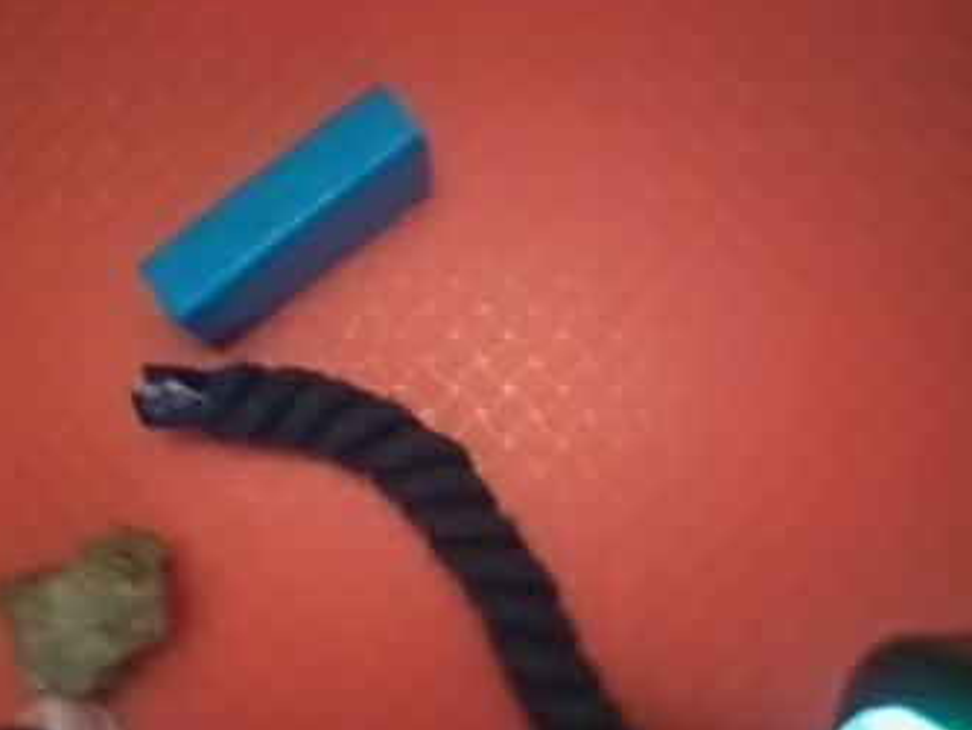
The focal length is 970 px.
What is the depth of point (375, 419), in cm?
20.0
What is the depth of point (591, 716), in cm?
19.4
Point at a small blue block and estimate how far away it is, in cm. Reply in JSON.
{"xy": [246, 258], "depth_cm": 18.8}
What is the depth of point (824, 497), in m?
0.21
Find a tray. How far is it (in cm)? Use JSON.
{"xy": [798, 284], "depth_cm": 21.3}
